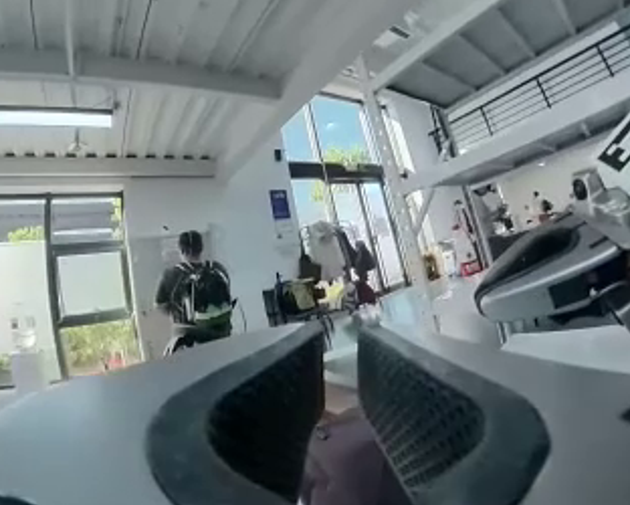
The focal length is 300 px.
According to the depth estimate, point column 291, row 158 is 16.2ft from the camera.
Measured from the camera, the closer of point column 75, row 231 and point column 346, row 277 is point column 75, row 231.
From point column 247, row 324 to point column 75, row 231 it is 7.8ft.
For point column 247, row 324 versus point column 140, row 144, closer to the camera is point column 140, row 144.
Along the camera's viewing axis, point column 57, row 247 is 10.2ft out.
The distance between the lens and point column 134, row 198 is 11.2ft.
